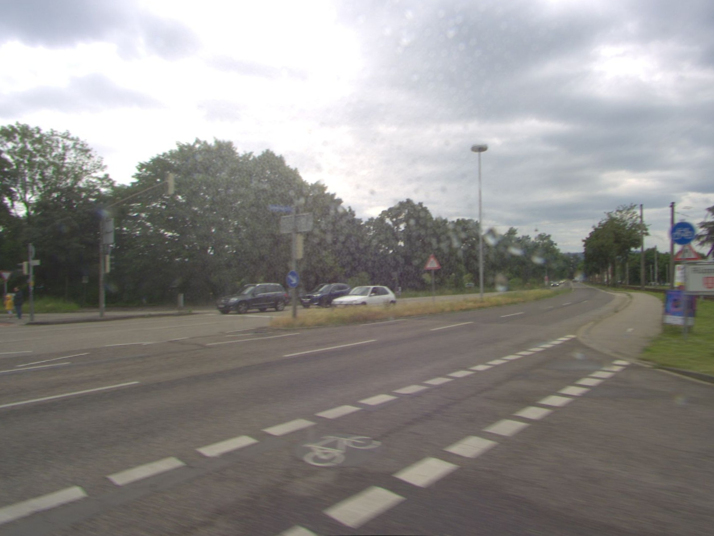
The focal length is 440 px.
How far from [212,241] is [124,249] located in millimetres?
8398

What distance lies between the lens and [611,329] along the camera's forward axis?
40.4 feet

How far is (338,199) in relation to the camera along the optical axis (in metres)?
49.1

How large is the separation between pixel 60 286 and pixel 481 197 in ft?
120

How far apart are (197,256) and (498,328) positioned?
32.6 metres

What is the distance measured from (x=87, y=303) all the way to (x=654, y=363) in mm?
41368

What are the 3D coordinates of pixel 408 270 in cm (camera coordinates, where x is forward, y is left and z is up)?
(7304, -872, -44)

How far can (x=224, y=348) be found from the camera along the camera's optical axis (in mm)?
9695

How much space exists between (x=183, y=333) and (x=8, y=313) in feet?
64.9

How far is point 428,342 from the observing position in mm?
10373

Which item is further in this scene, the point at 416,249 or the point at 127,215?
the point at 416,249

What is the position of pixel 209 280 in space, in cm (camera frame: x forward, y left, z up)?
(4078, 1341, -112)

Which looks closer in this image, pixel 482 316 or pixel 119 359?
pixel 119 359

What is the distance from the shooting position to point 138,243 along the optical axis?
34.6m

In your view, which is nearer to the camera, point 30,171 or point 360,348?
point 360,348

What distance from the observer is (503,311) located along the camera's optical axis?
20.7 m

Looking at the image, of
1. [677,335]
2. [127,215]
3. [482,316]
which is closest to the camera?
[677,335]

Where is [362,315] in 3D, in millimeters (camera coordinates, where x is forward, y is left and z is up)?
(17056, -210, -1769)

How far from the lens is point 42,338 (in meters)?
12.4

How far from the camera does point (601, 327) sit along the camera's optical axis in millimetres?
12769

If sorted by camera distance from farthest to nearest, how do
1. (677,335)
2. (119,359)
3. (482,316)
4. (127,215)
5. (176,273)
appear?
1. (176,273)
2. (127,215)
3. (482,316)
4. (677,335)
5. (119,359)

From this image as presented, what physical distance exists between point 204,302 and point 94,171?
18.2 meters

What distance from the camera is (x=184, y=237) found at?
36531 millimetres
